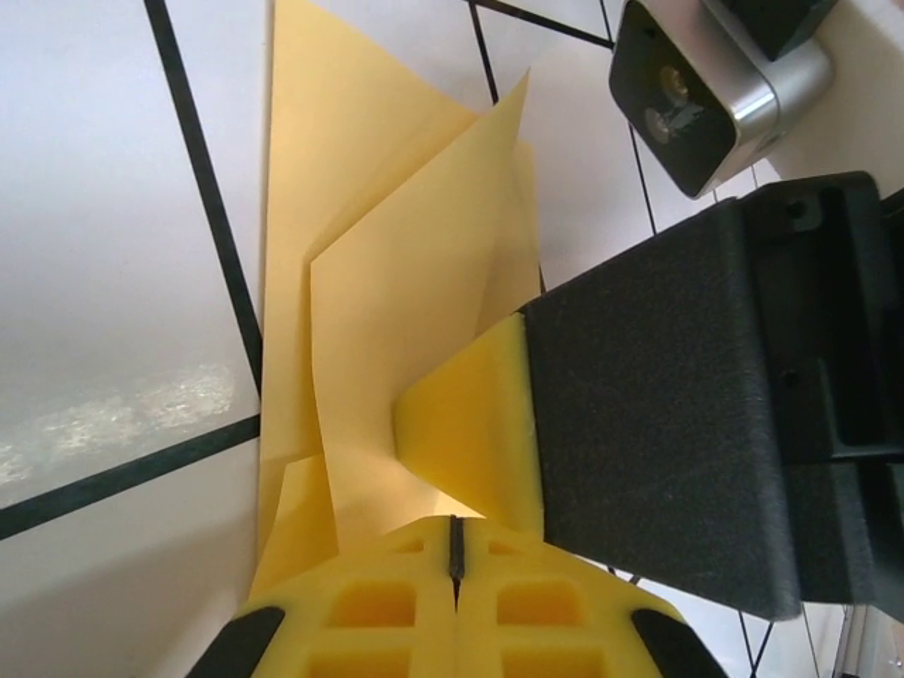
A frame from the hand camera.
Q1. How much reach is still needed along the approach axis to get level with the yellow paper at <400, 293>?
A: 9 centimeters
B: 3 centimeters
C: 5 centimeters
D: 2 centimeters
A1. C

Q2. Gripper aimed at the yellow paper at <400, 293>, within 1.7 centimeters?
A: Yes
B: No
A2. B

